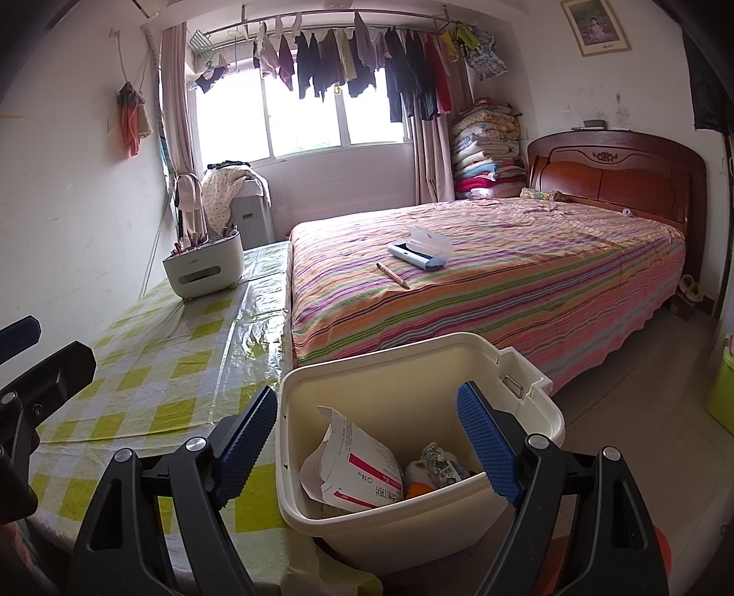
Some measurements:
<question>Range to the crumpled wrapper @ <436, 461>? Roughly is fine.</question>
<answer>0.27 meters</answer>
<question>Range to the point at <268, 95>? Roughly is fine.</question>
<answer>2.12 meters</answer>
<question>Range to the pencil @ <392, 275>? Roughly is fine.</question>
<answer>0.49 meters</answer>
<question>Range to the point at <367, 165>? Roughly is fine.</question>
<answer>2.68 meters</answer>
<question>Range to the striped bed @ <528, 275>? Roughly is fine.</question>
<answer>0.49 meters</answer>
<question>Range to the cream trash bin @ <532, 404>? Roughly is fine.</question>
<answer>0.20 meters</answer>
